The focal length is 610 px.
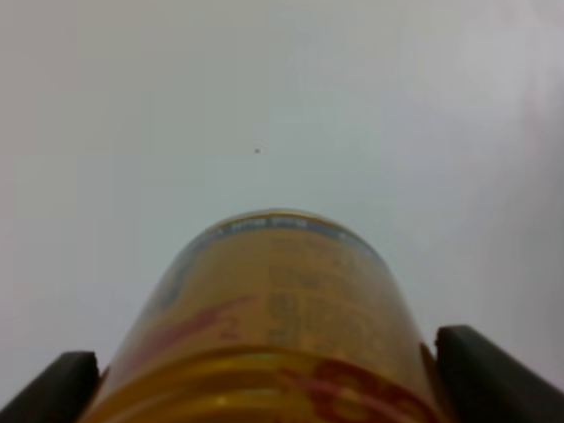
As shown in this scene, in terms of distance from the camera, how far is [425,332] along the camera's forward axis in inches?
12.78

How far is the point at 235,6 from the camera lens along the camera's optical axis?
38.3cm

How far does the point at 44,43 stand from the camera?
1.346 feet

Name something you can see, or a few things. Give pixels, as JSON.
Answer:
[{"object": "can", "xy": [269, 324]}]

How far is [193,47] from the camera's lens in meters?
0.39

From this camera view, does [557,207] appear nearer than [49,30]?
Yes

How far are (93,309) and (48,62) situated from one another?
17.1cm

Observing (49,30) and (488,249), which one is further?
(49,30)

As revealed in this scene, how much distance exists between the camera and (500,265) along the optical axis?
0.33 metres

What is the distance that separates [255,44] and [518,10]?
6.01 inches

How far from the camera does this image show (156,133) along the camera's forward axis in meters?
0.38

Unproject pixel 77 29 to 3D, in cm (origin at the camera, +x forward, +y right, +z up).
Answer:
(40.7, -13.8, 12.3)

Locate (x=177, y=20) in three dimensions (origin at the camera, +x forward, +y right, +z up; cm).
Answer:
(39.2, -6.8, 12.4)

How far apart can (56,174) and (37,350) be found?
0.357 ft

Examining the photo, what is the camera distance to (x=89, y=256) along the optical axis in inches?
14.49

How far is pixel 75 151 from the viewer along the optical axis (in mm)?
387
